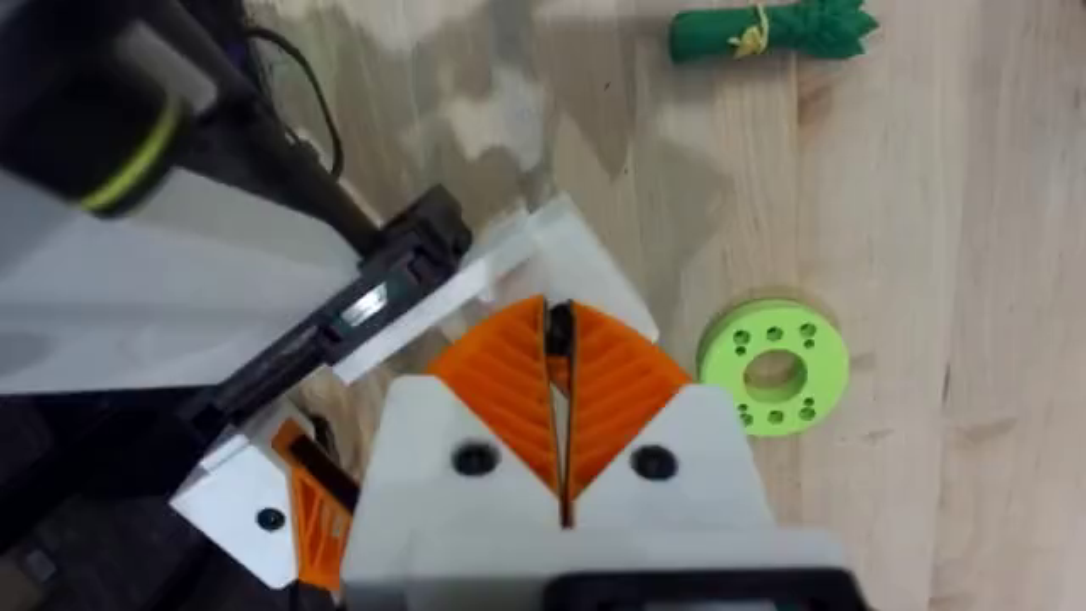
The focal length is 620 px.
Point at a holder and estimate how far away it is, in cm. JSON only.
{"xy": [394, 274], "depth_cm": 17.7}
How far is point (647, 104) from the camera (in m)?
0.341
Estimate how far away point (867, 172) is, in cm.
34.9
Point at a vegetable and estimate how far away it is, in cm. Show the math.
Pixel: (772, 33)
Opposite edges: (668, 33), (875, 28)
Size in pixels = sqrt((875 - 668)^2 + (33 - 28)^2) = 207 px
Physical size ≈ 10.0 cm
Distance = focal length * physical size / size in pixels = 620 * 10.0 / 207 = 30.0 cm
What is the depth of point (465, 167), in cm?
35.7
